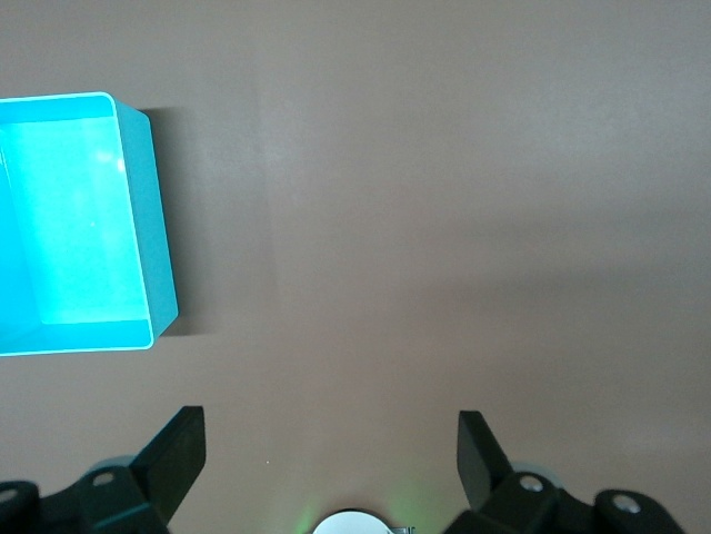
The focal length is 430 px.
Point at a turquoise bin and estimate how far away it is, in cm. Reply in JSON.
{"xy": [87, 273], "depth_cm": 65.6}
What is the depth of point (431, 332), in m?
0.66
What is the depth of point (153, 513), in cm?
8.6
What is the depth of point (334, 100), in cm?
59.1
